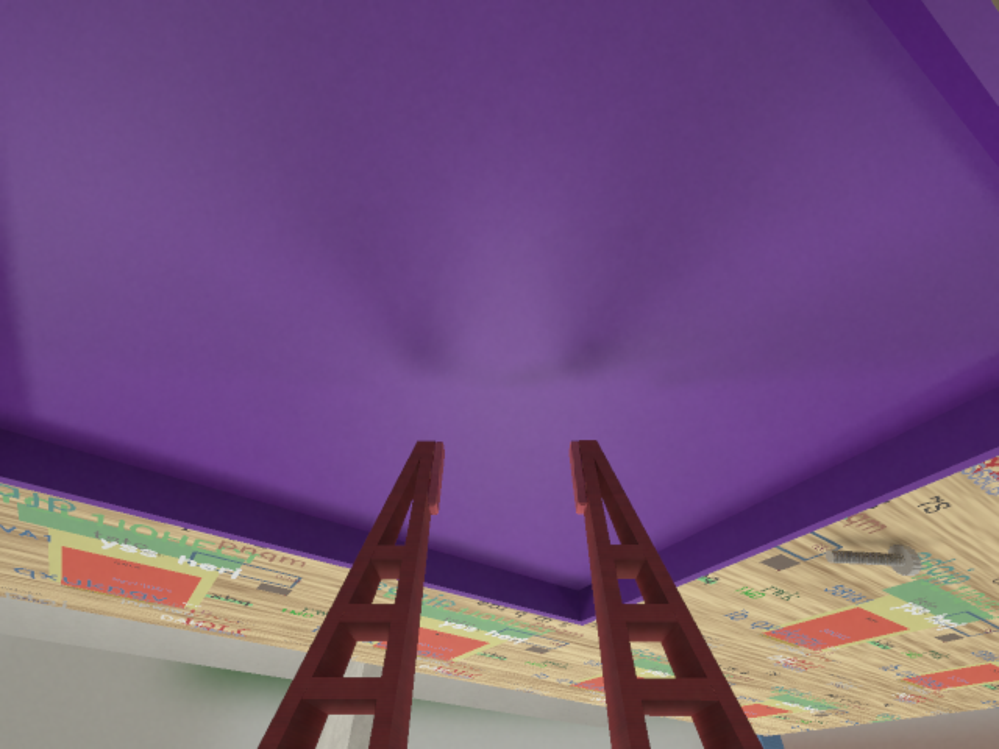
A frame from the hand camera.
Is the gripper going to be short of the tray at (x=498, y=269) even after moving 3 centimeters in the direction it points? Reply YES or NO. NO
For the bolt, what's the left/right correction for the gripper in cm? 16.0 right
In which lateral direction, left or right, does pixel (x=976, y=651) sit relative to the gripper? right
On which side, left or right, of the fingers is pixel (x=66, y=464)? left
Quick check: fingertips to the bolt, along the approach axis, how far in cm? Just the number. 1.1
